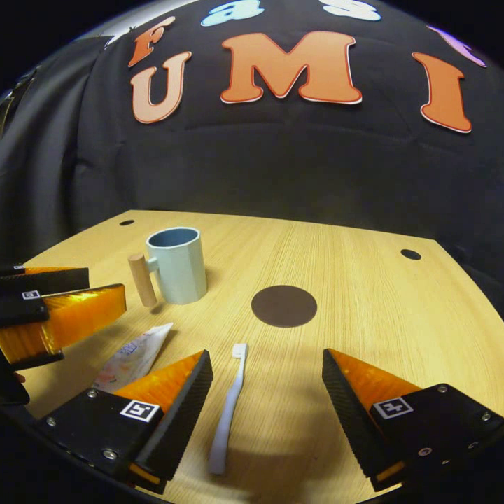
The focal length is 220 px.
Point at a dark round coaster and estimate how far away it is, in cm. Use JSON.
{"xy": [283, 306], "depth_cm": 28.0}
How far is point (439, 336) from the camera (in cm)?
21.1
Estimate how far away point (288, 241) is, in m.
0.464
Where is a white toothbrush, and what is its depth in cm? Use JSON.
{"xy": [227, 410], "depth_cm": 14.6}
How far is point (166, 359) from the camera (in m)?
0.196
